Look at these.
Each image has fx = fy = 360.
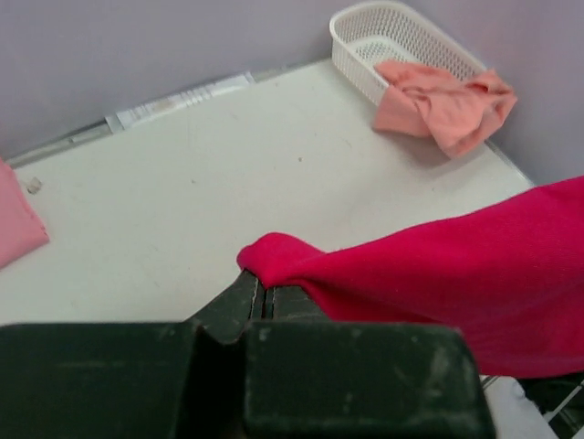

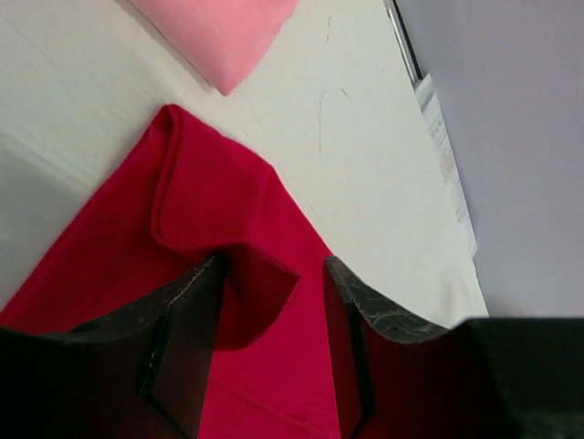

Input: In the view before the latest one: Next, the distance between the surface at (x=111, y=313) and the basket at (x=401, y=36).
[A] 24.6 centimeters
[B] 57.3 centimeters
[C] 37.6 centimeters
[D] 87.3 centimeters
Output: D
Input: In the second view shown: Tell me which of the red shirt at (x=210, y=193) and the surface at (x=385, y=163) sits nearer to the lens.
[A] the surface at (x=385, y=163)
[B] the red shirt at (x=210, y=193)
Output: B
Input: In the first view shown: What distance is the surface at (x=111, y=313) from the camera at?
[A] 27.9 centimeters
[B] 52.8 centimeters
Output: B
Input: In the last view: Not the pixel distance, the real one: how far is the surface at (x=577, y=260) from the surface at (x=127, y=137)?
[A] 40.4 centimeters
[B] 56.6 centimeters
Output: B
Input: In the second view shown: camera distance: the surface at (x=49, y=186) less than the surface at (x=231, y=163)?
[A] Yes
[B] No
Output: A
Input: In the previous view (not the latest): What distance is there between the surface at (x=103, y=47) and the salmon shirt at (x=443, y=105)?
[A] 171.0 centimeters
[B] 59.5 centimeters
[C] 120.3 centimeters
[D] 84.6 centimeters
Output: B
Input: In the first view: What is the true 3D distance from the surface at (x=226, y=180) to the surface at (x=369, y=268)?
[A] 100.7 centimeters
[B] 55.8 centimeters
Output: B
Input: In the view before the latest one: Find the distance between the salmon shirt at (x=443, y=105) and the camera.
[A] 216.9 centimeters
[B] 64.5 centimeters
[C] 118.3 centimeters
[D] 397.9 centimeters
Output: B
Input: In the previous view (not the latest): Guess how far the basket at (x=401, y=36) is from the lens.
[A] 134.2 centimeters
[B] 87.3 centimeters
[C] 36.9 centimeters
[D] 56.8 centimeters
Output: B
